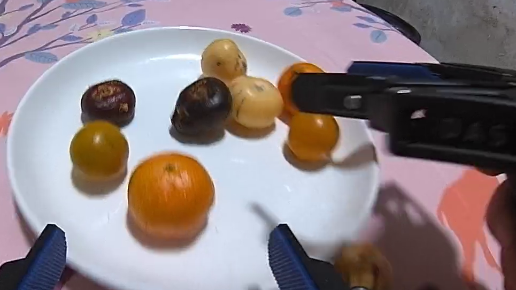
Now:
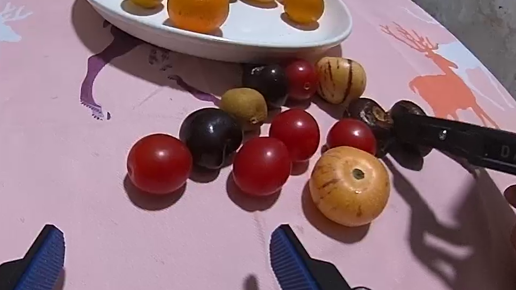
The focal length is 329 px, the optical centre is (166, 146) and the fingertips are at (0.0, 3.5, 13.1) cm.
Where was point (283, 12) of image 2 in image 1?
[285, 140]
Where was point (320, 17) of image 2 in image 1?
[332, 151]
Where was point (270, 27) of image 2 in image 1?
[270, 183]
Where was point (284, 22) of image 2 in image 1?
[286, 161]
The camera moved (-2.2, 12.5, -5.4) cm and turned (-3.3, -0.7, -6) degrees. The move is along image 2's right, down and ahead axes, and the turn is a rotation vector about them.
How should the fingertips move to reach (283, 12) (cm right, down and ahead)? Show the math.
Same point in image 1: (285, 140)
Lens distortion: too large to triangulate
Estimated depth ≈ 29.7 cm
Right of the camera ≈ 11.8 cm
Down from the camera ≈ -13.5 cm
From the fingertips = (right, down, depth) - fingertips = (11.8, -13.5, 29.7) - (0.0, 3.5, 13.1) = (11.8, -17.0, 16.6) cm
Between the fingers? no
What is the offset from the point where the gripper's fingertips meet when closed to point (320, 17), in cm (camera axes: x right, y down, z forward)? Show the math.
Same point in image 1: (332, 151)
Lens distortion: too large to triangulate
Estimated depth ≈ 27.0 cm
Right of the camera ≈ 14.5 cm
Down from the camera ≈ -12.2 cm
From the fingertips = (right, down, depth) - fingertips = (14.5, -12.2, 27.0) - (0.0, 3.5, 13.1) = (14.5, -15.7, 13.9) cm
Between the fingers? no
